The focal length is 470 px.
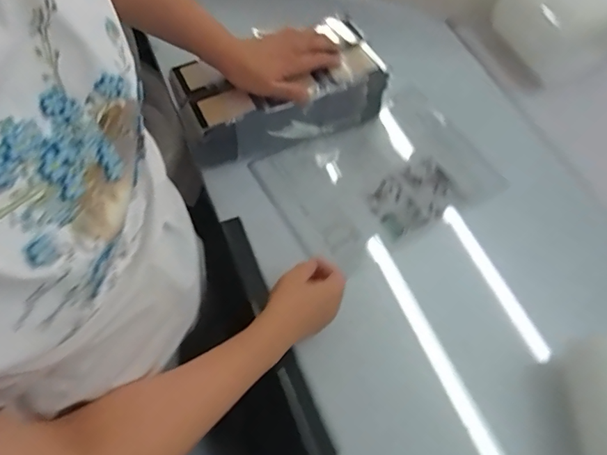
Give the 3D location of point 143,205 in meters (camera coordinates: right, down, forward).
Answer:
(-0.116, -0.016, 0.339)

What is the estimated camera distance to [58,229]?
22.5 cm

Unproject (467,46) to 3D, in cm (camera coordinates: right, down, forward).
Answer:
(28.4, -31.6, 84.0)

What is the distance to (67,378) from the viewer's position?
346 mm

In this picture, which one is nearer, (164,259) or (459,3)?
(164,259)

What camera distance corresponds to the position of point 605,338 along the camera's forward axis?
1.747 ft

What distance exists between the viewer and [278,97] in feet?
2.047

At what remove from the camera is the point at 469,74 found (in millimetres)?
826

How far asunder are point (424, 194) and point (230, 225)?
279mm

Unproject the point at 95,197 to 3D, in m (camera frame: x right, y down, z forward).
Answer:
(-0.112, -0.016, 0.250)

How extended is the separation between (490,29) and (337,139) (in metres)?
0.347

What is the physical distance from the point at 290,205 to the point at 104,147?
42.0cm

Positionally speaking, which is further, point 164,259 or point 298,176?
point 298,176

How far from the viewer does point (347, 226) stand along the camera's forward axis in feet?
2.156

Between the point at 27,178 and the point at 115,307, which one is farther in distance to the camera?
the point at 115,307

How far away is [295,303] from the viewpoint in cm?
50.1

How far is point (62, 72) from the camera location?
0.223m

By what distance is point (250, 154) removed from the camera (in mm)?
713

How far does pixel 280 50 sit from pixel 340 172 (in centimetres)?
18.8

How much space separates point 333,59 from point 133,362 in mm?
493

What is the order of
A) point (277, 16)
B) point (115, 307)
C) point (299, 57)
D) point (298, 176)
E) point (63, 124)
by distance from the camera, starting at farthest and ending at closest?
1. point (277, 16)
2. point (298, 176)
3. point (299, 57)
4. point (115, 307)
5. point (63, 124)

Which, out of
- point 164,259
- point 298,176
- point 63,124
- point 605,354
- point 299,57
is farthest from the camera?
point 298,176

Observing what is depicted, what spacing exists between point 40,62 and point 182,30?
1.301 feet
